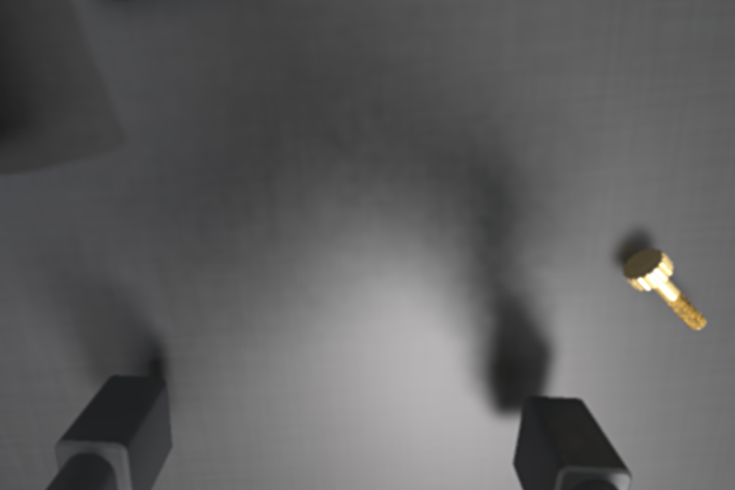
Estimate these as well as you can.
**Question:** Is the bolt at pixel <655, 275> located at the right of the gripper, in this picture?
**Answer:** yes

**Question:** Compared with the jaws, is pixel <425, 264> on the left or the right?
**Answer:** right

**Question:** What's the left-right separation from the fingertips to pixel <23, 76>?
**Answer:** For pixel <23, 76>: 5 cm left.

